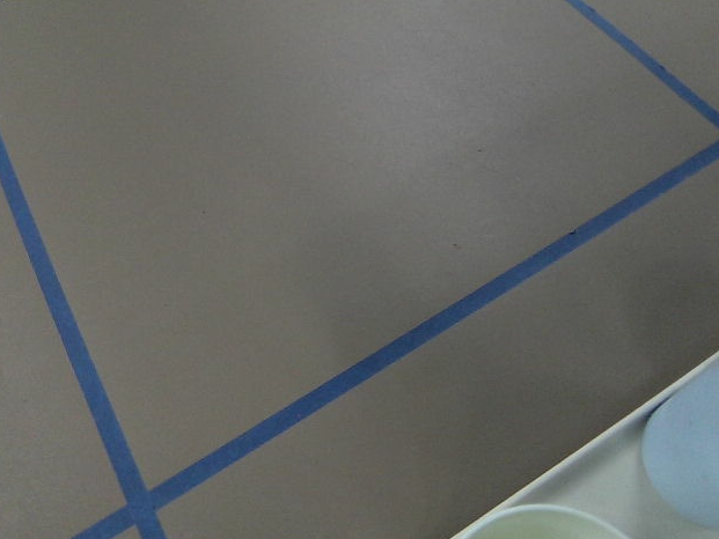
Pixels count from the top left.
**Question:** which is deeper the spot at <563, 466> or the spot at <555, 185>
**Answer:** spot at <555, 185>

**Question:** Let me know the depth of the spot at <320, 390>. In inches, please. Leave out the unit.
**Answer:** 10.7

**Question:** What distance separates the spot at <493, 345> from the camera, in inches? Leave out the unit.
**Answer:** 11.1

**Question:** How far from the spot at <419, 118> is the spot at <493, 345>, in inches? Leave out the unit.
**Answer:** 6.2

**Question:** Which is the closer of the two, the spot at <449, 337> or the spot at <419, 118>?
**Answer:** spot at <449, 337>

